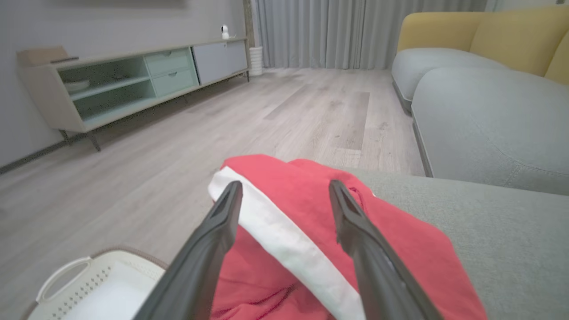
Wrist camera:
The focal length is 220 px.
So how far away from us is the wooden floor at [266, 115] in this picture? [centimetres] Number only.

168

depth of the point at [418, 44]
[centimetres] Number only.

223

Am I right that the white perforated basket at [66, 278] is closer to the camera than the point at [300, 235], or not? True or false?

False

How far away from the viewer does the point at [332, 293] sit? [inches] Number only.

5

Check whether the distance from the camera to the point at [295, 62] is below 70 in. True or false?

False

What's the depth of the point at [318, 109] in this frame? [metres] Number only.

1.77

